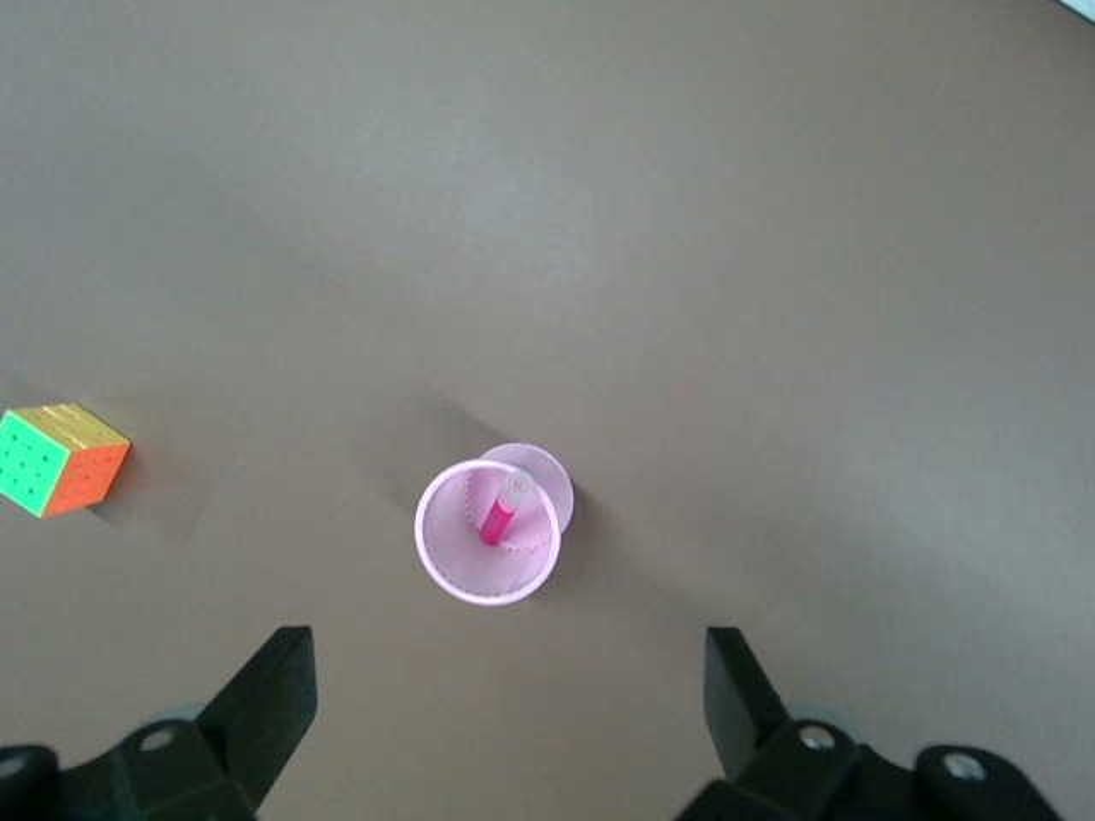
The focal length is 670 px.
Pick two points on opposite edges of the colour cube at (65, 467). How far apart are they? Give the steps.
Real size ~ 8.6 cm
Edge pixels: (65, 404), (65, 512)
Apparent size = 512 - 404 = 108 px
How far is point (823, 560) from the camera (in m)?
0.465
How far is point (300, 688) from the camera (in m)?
0.143
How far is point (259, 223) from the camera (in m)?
0.499
